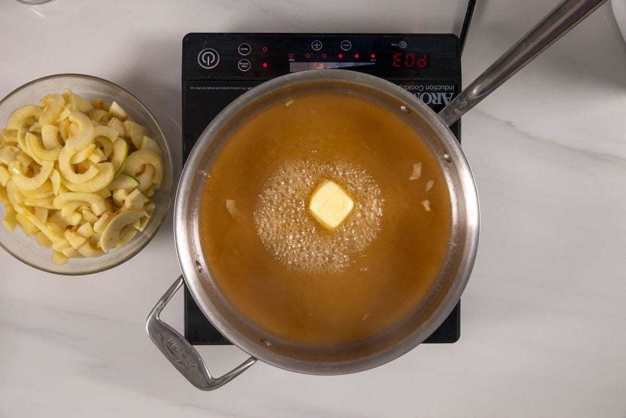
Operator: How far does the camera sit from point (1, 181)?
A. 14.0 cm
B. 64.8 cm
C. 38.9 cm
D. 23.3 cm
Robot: B
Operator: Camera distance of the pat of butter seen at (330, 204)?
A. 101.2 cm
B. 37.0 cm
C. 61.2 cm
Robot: C
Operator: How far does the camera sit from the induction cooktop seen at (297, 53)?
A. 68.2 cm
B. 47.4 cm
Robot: A
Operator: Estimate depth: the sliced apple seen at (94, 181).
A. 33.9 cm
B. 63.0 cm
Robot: B
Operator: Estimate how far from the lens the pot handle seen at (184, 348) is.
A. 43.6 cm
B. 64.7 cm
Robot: B
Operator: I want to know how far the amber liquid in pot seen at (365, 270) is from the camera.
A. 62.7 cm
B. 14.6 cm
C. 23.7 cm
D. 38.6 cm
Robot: A
